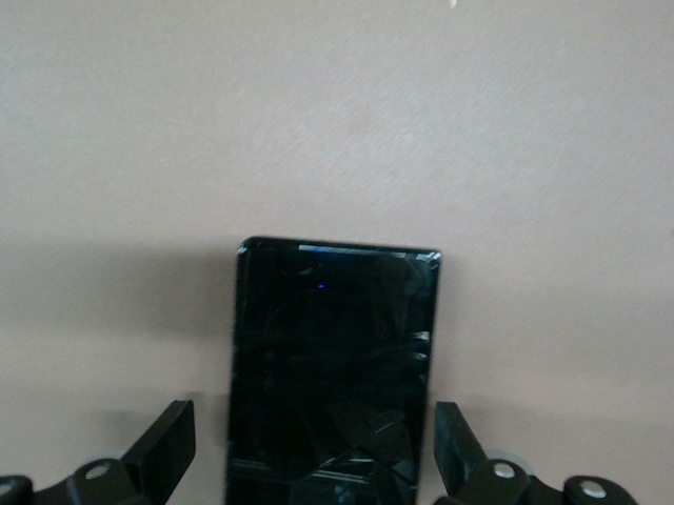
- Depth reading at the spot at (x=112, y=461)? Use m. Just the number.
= 0.110
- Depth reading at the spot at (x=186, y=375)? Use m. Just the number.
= 0.154
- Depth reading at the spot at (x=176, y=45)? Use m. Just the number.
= 0.142
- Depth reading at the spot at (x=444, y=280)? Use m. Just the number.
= 0.153
